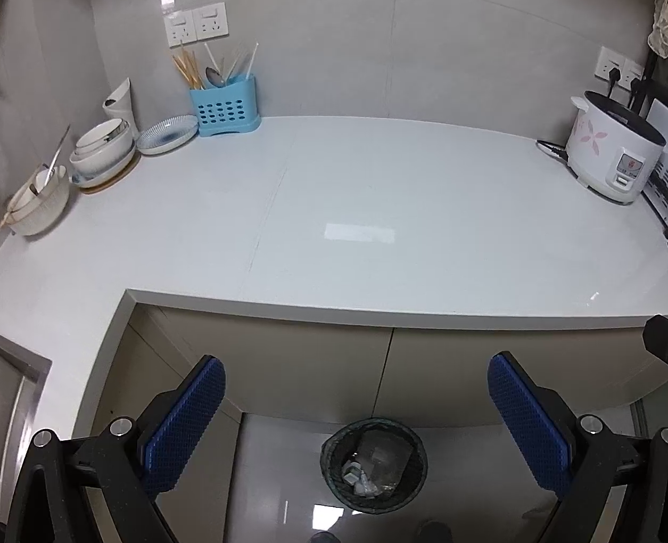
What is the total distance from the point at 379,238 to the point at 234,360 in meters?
0.381

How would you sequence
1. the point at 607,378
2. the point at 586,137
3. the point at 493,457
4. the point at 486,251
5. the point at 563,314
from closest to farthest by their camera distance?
the point at 563,314 → the point at 486,251 → the point at 586,137 → the point at 607,378 → the point at 493,457

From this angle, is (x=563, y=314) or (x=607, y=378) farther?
(x=607, y=378)

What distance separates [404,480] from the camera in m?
0.824

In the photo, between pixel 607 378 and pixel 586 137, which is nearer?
pixel 586 137

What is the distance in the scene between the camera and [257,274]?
0.446 meters

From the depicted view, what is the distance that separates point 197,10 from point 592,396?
1528 millimetres

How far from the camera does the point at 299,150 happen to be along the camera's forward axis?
2.137ft

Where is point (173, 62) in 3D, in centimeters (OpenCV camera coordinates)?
(-40.5, -51.1, 61.6)

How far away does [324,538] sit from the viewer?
79.3 cm

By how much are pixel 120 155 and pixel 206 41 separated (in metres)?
0.339

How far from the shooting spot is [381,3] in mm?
517

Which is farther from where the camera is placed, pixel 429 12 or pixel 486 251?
pixel 429 12

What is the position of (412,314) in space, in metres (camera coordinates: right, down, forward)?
(0.098, 0.055, 0.402)

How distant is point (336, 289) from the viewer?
16.77 inches

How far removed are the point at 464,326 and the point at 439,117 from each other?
1.818 feet

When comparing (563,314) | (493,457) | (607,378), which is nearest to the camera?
(563,314)

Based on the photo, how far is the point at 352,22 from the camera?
0.561 meters

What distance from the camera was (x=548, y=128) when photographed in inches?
26.30

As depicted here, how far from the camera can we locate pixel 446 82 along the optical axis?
643mm

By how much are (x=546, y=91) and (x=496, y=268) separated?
1.796 feet

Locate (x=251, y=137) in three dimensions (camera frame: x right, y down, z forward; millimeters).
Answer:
(-196, -312, 705)

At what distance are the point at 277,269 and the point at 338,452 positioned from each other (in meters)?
0.692
